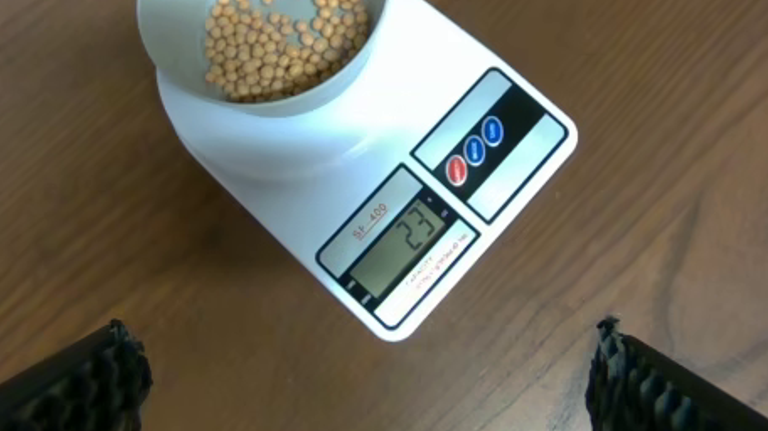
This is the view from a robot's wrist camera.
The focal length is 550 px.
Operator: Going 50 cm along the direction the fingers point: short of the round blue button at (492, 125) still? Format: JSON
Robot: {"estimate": false}
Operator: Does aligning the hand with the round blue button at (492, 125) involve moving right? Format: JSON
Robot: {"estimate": true}
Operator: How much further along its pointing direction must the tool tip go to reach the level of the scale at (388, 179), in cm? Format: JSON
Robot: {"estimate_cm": 18.5}
